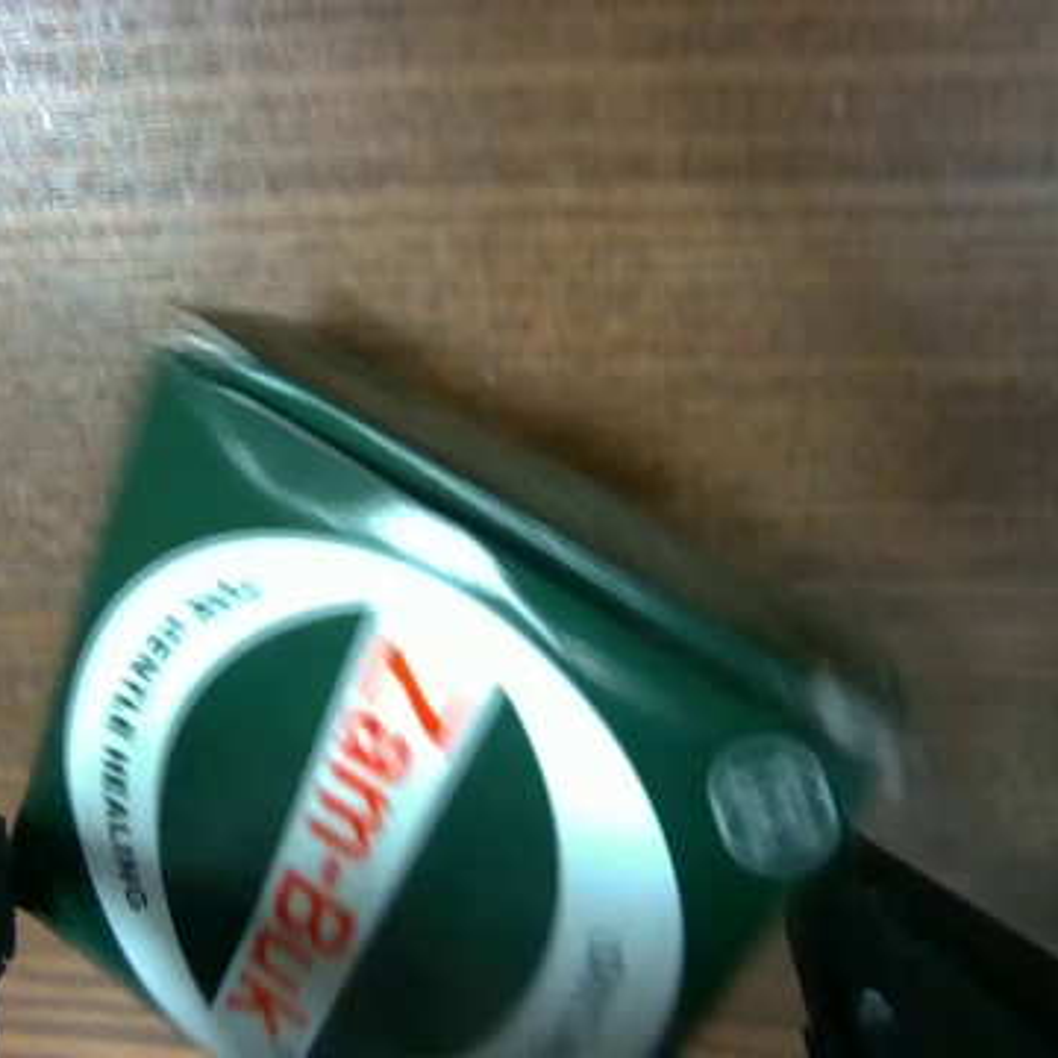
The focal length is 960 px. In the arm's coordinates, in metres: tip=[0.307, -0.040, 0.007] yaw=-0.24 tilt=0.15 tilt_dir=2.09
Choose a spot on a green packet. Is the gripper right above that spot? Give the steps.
Green packet: pixel (459, 759)
Going straight down, the gripper lands at: (402, 869)
Error right in the picture ≈ 0.006 m
Error up in the picture ≈ 0.019 m
Picture right, in the arm's axes = (cos(yaw), sin(yaw)) = (cos(-0.24), sin(-0.24)) = (0.971, -0.238)
Picture up, in the arm's axes = (-sin(yaw), cos(yaw)) = (0.238, 0.971)
Move = error right × picture right + error up × picture up = 0.006 × (0.971, -0.238) + 0.019 × (0.238, 0.971) = (0.010, 0.017) m
New position = tip + move = (0.307, -0.040) + (0.010, 0.017) = (0.317, -0.023) m
Distance to move = √(0.010² + 0.017²) = 0.01972 m
Lined up (within 0.02 m)? 0.01972 < 0.02, so yes
